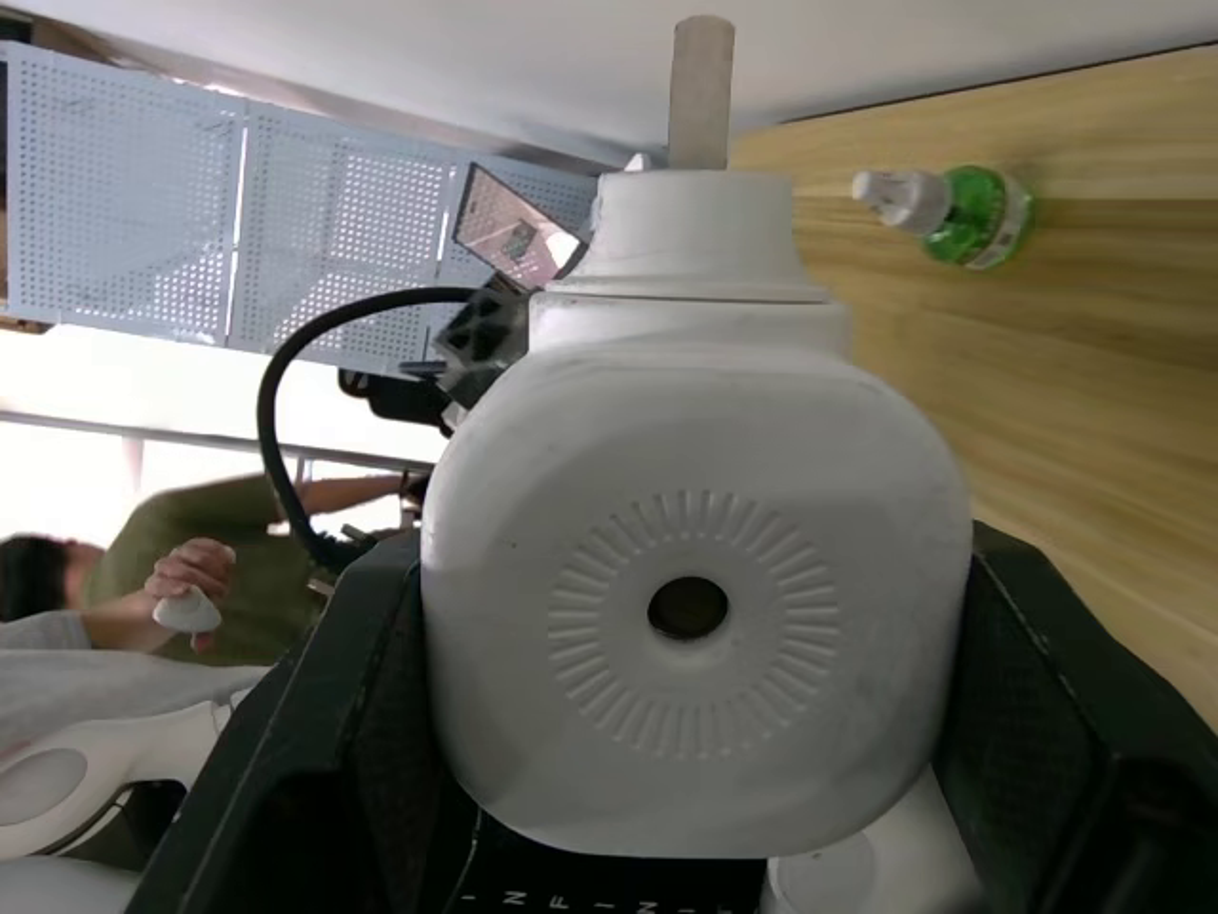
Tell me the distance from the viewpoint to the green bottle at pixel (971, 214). 13.4 in
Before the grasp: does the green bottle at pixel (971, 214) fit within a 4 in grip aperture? yes
